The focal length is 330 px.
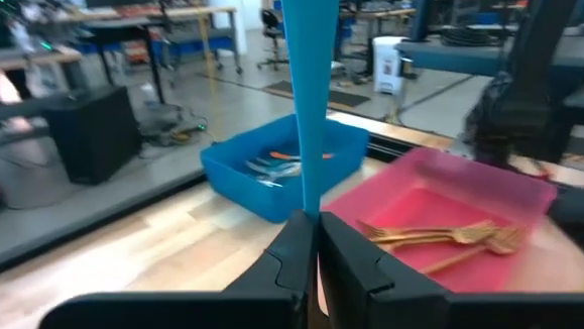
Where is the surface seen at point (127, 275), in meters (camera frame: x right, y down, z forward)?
(-0.200, 0.134, 0.388)

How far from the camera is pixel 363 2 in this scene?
4862mm

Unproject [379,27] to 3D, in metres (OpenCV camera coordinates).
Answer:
(1.285, -2.004, 4.815)

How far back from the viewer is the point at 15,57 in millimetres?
2149

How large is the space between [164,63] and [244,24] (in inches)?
104.30

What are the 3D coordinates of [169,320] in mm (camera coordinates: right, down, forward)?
(-13, 17, 35)

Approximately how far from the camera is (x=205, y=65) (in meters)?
5.537

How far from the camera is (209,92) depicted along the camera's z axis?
4.323 m

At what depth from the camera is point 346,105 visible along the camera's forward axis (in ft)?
11.956

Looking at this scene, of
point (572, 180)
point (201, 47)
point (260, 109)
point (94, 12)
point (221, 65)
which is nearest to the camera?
point (572, 180)

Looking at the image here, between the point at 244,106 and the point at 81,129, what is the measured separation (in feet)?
6.410

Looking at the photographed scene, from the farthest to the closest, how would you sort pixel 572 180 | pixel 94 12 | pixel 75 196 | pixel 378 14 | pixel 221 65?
pixel 221 65, pixel 378 14, pixel 94 12, pixel 75 196, pixel 572 180

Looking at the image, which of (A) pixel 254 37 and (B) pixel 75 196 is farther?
(A) pixel 254 37

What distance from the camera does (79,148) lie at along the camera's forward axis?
7.071 ft

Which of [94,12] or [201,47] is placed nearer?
[94,12]

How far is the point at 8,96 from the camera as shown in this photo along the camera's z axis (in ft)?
8.128

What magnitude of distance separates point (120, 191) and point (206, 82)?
285.3 centimetres

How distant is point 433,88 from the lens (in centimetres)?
393.8

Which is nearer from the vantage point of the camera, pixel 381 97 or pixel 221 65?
pixel 381 97

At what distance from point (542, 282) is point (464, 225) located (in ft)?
0.353

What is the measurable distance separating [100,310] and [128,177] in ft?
8.669

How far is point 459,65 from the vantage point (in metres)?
0.851

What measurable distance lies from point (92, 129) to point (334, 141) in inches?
82.67
